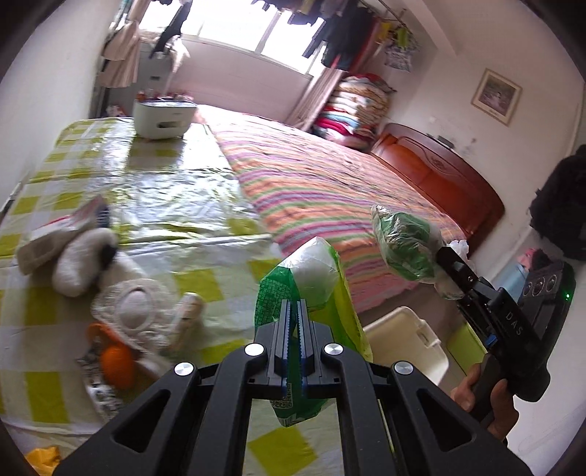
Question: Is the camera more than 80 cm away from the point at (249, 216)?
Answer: nope

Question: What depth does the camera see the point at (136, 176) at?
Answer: 37.4 cm

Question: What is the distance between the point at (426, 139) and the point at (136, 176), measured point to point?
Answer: 259.4 cm

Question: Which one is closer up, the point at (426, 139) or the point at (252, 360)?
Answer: the point at (252, 360)

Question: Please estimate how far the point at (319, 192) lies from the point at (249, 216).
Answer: 29.7 cm

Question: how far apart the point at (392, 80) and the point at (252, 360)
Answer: 334.3 cm

